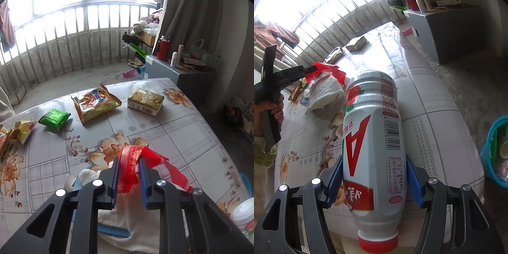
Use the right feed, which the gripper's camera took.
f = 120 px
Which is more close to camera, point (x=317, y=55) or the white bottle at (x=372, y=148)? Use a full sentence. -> From the camera's viewpoint, the closer of point (x=317, y=55) and the white bottle at (x=372, y=148) is the white bottle at (x=372, y=148).
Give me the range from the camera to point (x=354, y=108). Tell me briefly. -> Looking through the camera, point (x=354, y=108) is about 10.3 cm away.
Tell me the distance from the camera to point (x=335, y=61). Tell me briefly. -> Along the camera's viewing axis, point (x=335, y=61) is 35.7 cm out.
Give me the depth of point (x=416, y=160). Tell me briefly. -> The range from the camera to point (x=416, y=160) is 10.8 cm.
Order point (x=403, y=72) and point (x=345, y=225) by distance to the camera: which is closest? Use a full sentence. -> Weighing point (x=403, y=72) against point (x=345, y=225) for camera distance, the nearer is point (x=345, y=225).
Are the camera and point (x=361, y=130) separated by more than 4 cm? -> yes
